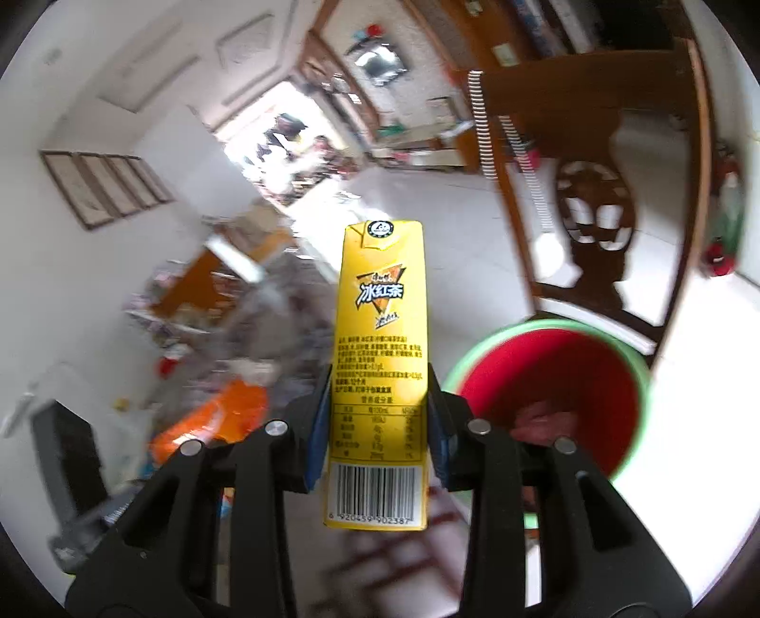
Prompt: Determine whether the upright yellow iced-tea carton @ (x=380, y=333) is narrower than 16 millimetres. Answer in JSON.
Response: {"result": false}

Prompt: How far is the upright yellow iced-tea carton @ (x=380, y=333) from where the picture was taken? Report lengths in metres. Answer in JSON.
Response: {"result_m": 0.108}

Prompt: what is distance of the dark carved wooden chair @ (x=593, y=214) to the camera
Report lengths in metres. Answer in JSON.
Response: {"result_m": 0.359}

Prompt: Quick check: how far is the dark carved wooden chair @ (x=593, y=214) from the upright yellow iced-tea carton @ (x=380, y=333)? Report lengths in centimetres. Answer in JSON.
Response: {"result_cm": 45.0}

